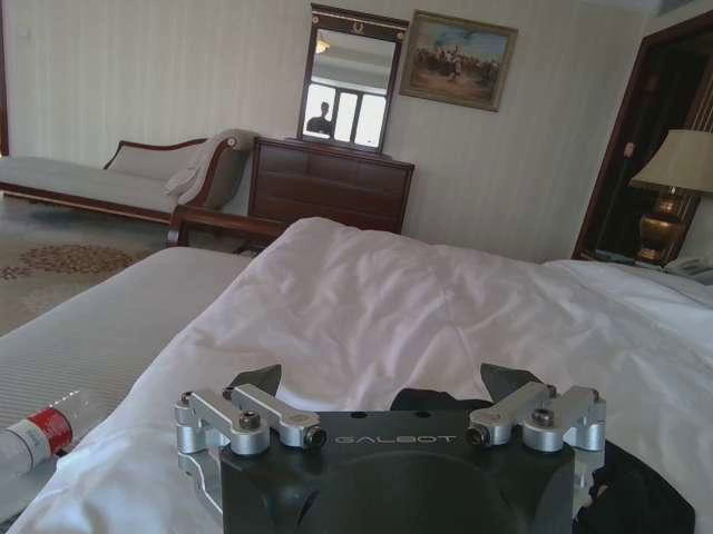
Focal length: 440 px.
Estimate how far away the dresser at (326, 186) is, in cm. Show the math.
True size ≈ 111.1 cm
Endpoints: (252, 176), (407, 198)
Size in the image = sqrt((407 - 252)^2 + (198 - 176)^2) = 157 px
Depth = focal length * true size / size in the image = 440 * 111.1 / 157 = 311.4 cm
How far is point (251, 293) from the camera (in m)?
0.82
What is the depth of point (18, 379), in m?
0.78
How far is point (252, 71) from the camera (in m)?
3.35
